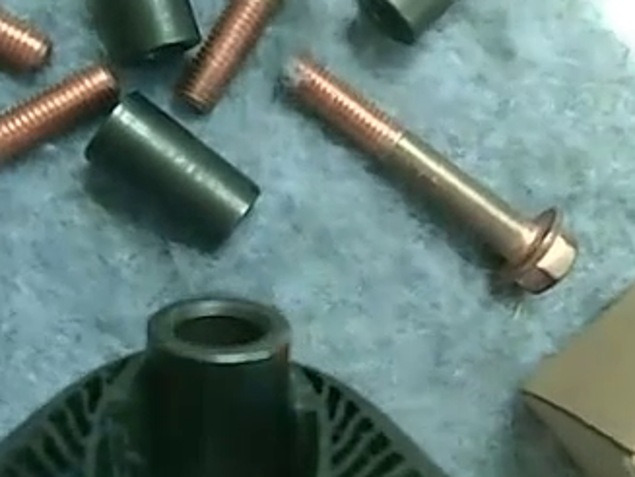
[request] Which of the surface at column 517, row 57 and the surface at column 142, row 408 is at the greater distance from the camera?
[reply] the surface at column 517, row 57
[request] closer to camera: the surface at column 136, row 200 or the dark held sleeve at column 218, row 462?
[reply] the dark held sleeve at column 218, row 462
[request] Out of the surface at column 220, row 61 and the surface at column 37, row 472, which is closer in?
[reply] the surface at column 37, row 472
